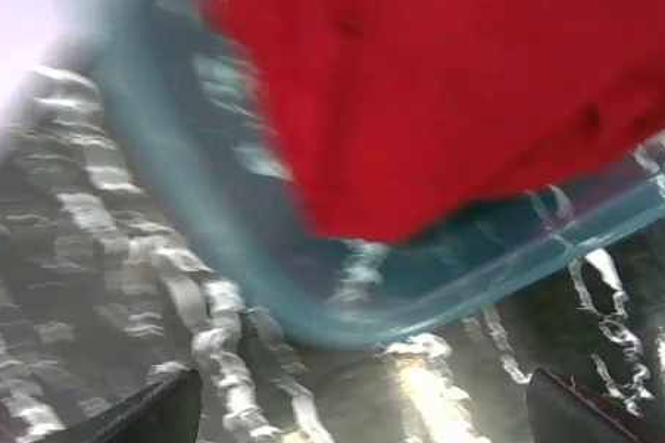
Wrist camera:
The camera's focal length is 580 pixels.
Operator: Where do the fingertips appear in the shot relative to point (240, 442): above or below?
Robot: The fingertips appear above point (240, 442) in the shot.
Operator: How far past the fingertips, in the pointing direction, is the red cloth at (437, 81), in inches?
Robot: Still 5.9 inches.
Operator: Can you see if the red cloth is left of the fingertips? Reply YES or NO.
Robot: NO
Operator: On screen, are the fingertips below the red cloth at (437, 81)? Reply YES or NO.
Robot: YES.
